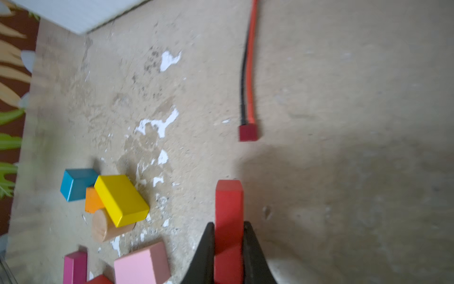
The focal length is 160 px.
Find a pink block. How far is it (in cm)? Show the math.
Position in the image: (74, 269)
Edge pixels: (63, 267), (86, 268)
Span in the image = sqrt((86 - 63)**2 + (268 - 267)**2) = 23 px
True span ~ 3.0 cm
Distance from the camera = focal length * true span / span in the image = 160 * 3.0 / 23 = 20.9 cm
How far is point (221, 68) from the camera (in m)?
0.139
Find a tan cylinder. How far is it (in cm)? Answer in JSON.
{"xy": [104, 231], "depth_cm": 15.2}
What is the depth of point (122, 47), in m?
0.222
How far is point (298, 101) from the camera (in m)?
0.106
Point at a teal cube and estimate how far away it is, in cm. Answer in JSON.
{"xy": [79, 179], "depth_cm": 20.1}
